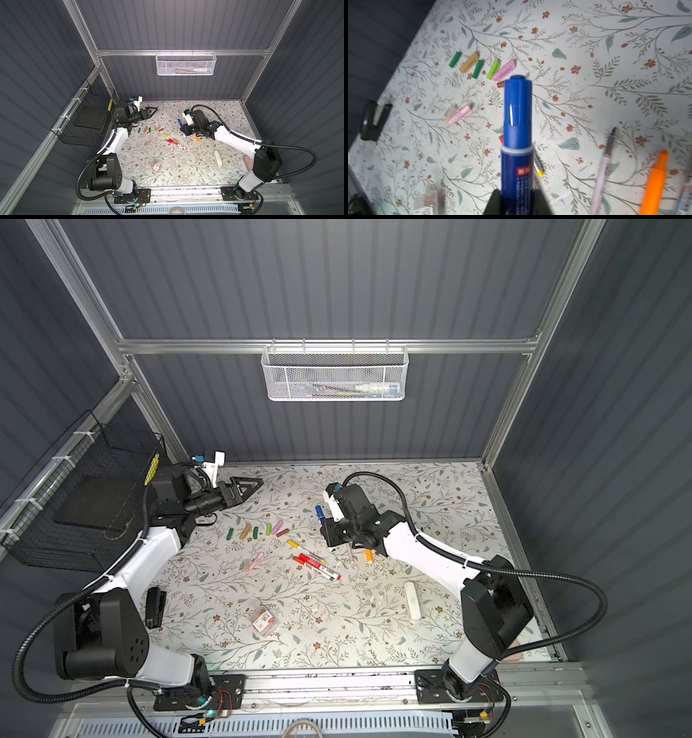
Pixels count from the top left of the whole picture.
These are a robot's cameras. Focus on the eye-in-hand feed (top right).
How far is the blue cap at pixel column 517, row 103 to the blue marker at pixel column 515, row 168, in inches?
1.2 inches.
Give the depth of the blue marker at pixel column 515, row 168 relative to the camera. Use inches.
2.9 inches.
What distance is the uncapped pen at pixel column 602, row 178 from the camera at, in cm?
20.5 centimeters.
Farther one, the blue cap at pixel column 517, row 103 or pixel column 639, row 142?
Pixel column 639, row 142.
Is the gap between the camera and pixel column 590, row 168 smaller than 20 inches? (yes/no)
Yes.
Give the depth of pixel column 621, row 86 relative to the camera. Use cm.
24.0 centimeters.
